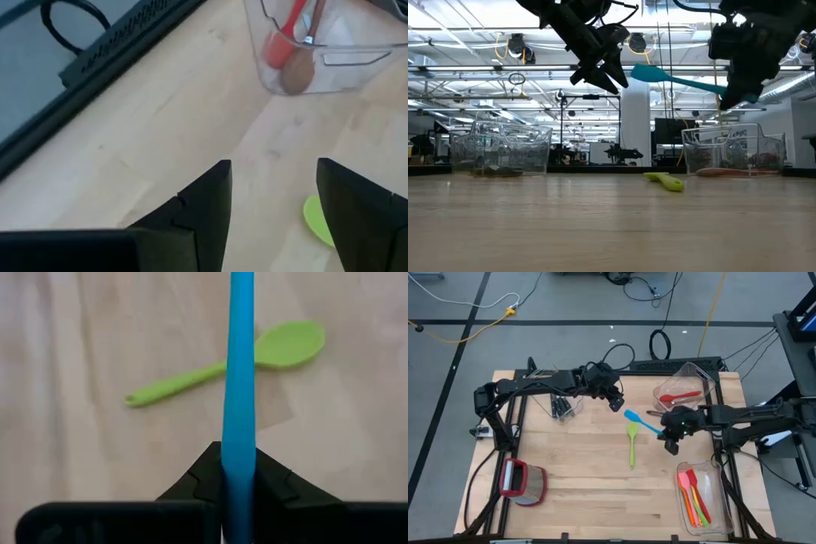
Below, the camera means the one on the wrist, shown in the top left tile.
To bring the tool in line with the brown spoon at (x=297, y=69), nudge it right.
Ignoring sideways offset, the brown spoon at (x=297, y=69) is ahead of the fingertips along the gripper's pointing direction by 9 in.
